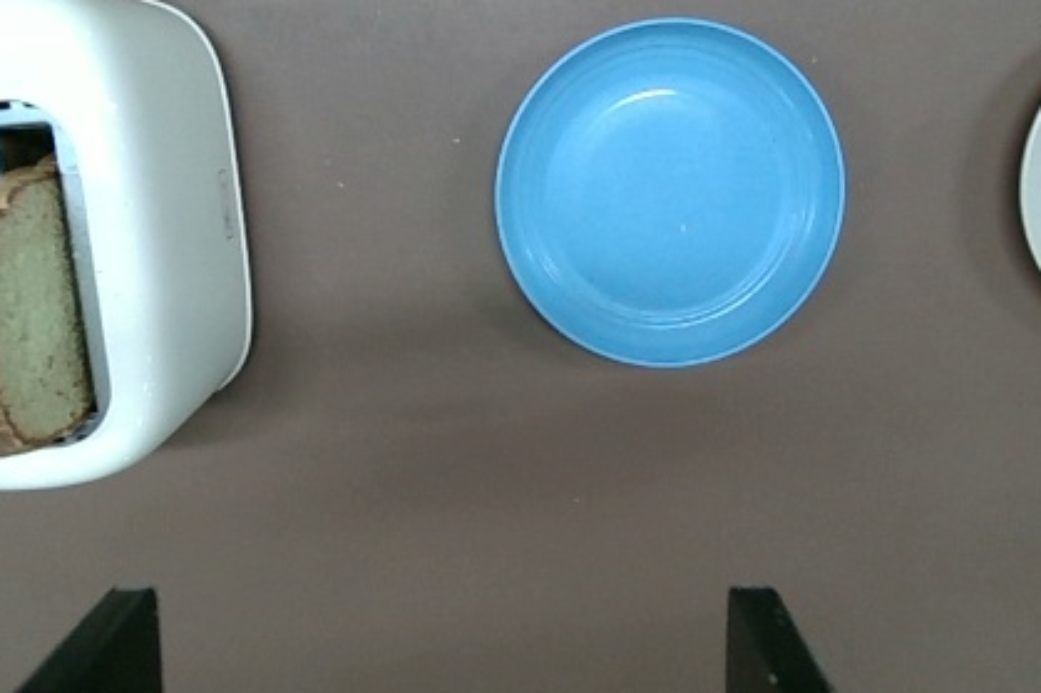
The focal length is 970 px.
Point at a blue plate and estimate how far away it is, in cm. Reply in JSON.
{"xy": [674, 185], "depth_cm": 56.3}
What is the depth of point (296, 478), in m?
0.596
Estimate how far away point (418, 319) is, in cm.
58.1
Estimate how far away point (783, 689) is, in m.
0.118
